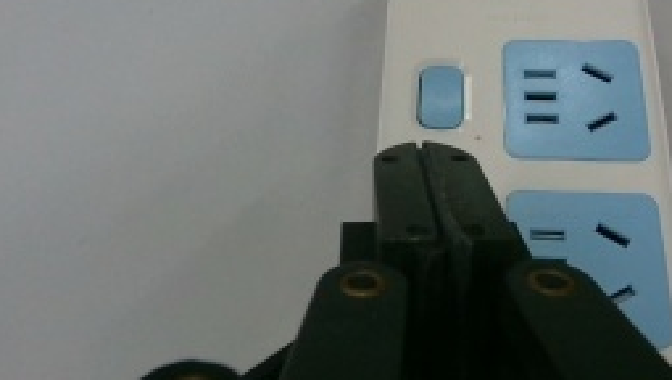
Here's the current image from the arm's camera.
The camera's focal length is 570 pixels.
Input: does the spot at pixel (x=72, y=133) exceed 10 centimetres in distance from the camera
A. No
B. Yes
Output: B
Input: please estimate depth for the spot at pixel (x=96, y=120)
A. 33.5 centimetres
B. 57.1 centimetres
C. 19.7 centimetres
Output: C
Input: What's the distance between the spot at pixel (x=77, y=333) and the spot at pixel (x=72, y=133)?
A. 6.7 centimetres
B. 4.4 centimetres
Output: A
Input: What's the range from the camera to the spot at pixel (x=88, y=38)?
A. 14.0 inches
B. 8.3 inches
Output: B
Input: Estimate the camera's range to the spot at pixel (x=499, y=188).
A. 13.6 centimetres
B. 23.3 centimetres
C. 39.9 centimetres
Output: A
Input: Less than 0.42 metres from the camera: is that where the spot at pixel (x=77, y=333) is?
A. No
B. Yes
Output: B
